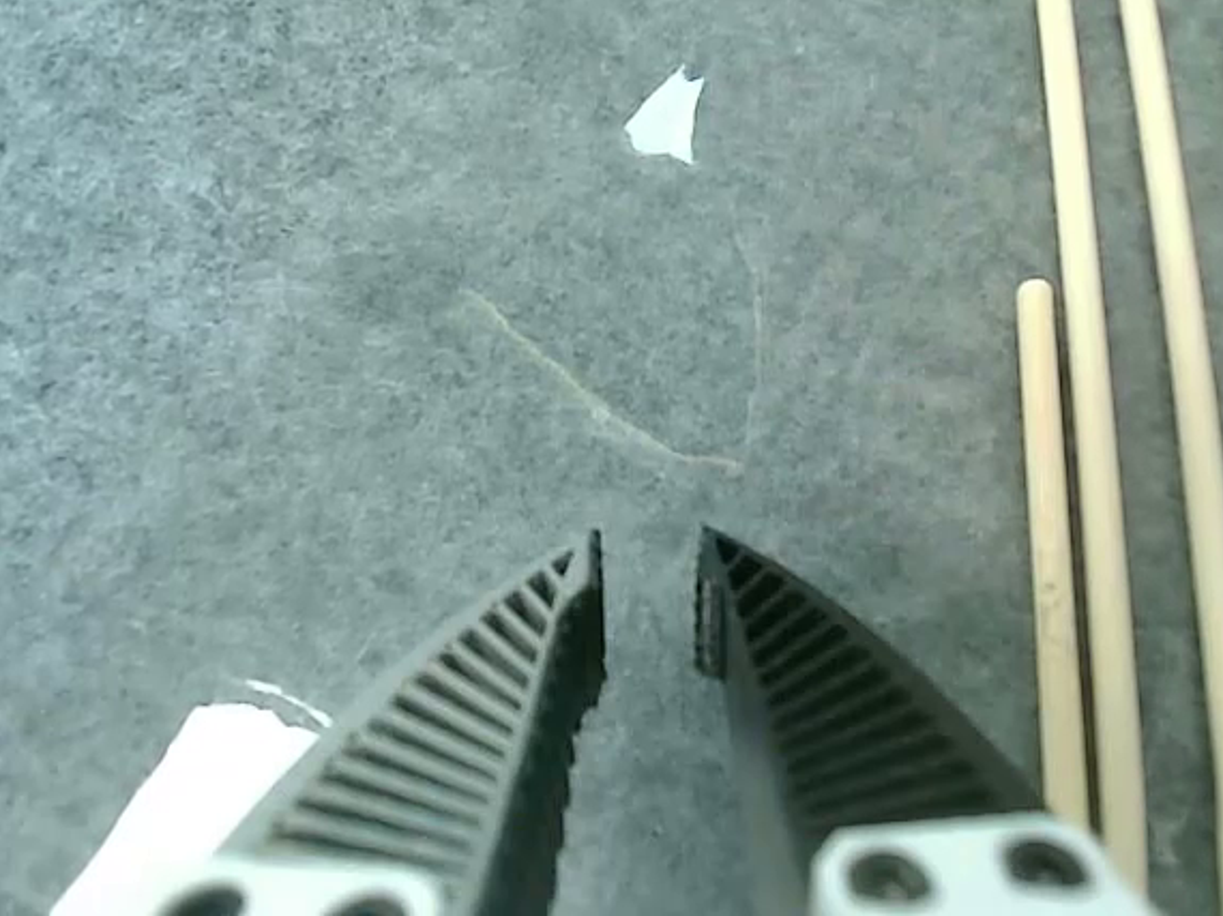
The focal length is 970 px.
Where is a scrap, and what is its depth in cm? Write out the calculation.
Position in the image: (670, 114)
Opposite edges: (638, 108), (695, 116)
Size in the image = sqrt((695 - 638)^2 + (116 - 108)^2) = 58 px
Actual size ≈ 1.1 cm
Distance = focal length * actual size / size in the image = 970 * 1.1 / 58 = 18.4 cm
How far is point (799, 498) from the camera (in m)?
0.16
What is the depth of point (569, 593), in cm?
11.2
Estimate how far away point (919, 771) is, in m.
0.09
